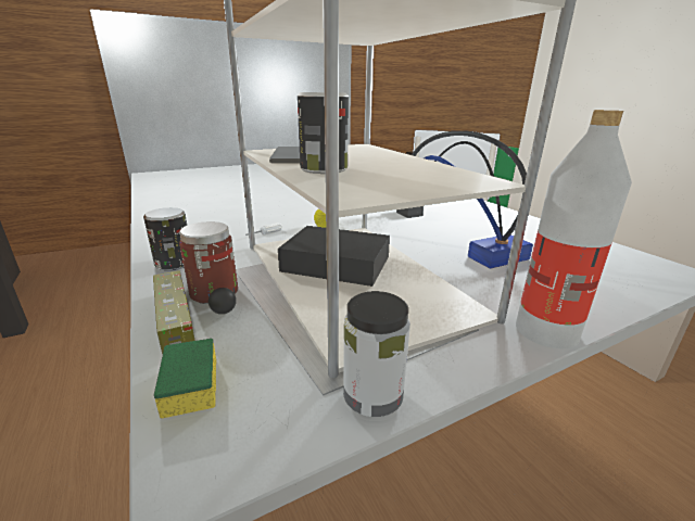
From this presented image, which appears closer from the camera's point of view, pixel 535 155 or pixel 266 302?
pixel 535 155

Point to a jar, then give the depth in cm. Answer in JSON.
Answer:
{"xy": [375, 353], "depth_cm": 36.7}

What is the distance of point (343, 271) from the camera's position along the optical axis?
0.672 metres

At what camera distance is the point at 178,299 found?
56.5 cm

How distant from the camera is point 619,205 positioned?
0.445 meters

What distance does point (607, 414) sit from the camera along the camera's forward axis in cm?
132.5

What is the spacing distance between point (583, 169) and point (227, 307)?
519mm

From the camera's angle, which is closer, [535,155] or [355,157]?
[535,155]

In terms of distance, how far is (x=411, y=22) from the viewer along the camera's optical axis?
0.509m

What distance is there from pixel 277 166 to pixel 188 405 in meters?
0.371

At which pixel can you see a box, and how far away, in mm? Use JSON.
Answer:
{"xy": [354, 255], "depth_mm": 668}

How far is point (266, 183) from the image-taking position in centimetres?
142.5

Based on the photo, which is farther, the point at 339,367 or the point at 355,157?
the point at 355,157

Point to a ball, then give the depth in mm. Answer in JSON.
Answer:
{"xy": [222, 301], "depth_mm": 574}

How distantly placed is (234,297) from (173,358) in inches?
6.23

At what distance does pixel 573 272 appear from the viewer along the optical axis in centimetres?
47.9

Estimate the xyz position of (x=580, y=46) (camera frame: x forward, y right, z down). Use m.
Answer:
(1.483, 0.928, -0.854)

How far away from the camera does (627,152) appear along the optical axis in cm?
140.8

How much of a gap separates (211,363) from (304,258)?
0.289 m

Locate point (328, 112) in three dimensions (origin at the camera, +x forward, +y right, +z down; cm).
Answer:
(33.6, -1.7, -13.4)
